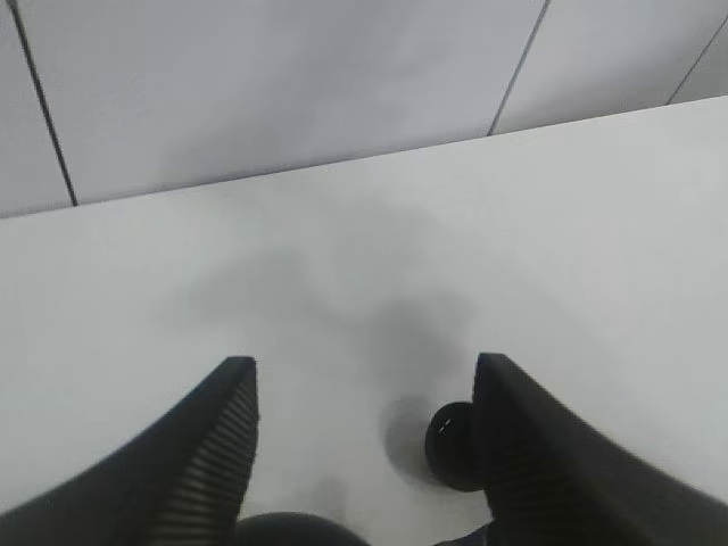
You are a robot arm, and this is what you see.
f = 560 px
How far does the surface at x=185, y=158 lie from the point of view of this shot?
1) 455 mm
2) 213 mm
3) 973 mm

1) 455 mm

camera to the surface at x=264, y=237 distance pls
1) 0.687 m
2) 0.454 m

2) 0.454 m

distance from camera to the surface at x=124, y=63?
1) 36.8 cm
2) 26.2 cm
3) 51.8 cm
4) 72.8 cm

1) 36.8 cm

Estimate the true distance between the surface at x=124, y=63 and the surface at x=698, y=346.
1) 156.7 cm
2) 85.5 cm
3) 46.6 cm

3) 46.6 cm

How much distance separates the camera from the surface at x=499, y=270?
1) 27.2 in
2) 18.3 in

2) 18.3 in

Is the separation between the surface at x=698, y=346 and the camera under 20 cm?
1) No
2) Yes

1) No

